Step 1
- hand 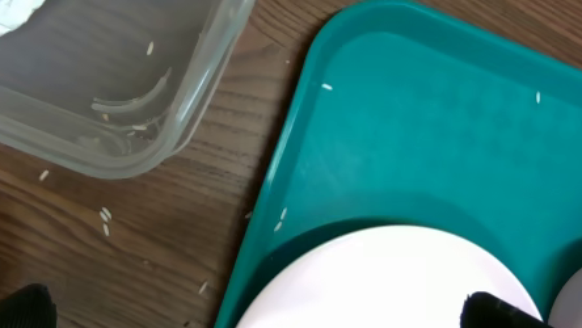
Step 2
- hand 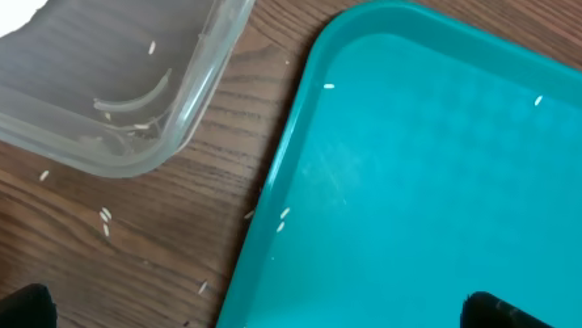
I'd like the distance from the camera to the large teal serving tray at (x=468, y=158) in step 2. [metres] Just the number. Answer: 0.258
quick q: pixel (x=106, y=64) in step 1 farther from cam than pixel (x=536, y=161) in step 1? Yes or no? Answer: no
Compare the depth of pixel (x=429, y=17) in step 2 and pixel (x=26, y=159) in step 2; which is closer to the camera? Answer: pixel (x=26, y=159) in step 2
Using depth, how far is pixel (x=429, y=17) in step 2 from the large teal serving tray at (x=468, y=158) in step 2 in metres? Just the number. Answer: 0.084
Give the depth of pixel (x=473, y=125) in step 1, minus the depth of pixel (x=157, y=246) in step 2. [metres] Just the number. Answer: 0.037
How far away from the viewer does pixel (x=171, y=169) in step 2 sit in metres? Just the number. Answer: 0.222
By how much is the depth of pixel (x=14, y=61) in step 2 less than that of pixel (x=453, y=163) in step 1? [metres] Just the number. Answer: 0.055
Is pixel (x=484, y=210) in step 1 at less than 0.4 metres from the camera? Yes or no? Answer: yes
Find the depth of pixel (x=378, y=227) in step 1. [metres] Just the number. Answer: 0.229
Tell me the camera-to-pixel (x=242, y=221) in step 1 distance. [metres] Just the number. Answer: 0.230
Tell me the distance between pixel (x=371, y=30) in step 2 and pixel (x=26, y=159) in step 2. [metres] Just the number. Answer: 0.196
